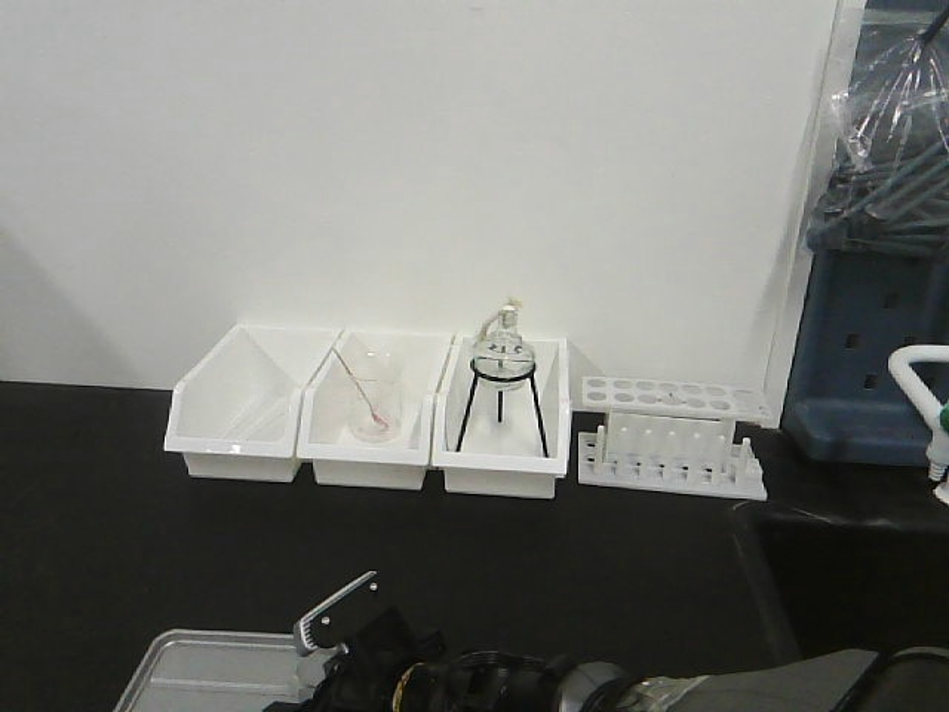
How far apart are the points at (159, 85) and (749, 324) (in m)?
0.822
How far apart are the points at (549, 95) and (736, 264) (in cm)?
32.0
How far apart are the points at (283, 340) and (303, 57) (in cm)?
37.4
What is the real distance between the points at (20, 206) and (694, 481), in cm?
96.7
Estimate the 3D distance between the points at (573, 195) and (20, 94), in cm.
72.0
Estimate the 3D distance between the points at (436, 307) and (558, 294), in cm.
16.7
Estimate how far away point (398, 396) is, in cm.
101.3
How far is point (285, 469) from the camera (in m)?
0.877
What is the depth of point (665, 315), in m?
0.966
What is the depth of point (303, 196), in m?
0.958
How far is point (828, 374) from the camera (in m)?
0.951
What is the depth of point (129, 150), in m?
0.962
